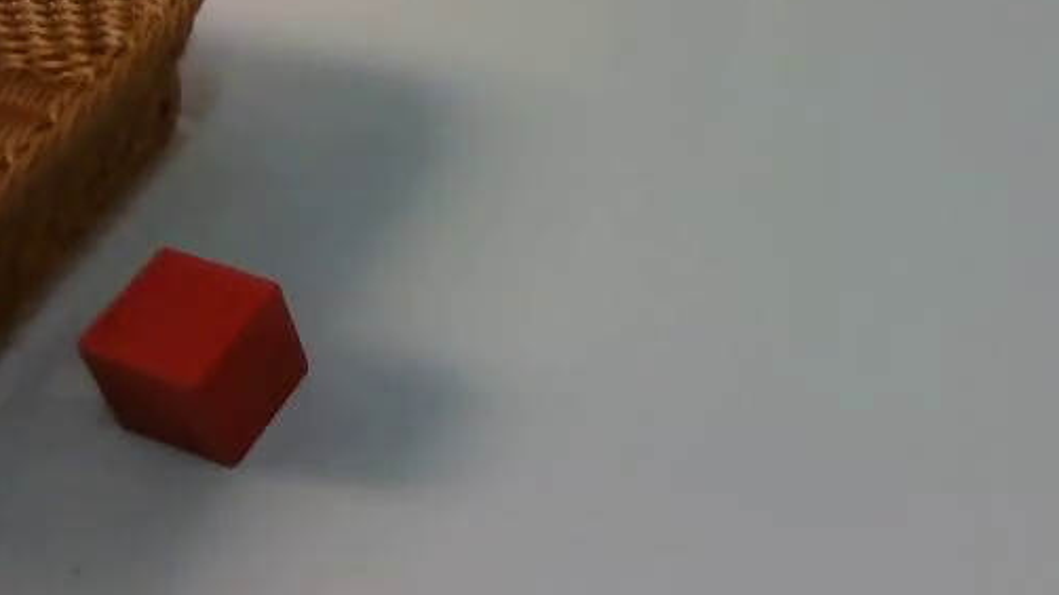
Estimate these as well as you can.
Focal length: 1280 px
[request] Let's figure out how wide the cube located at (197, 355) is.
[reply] 68 millimetres.
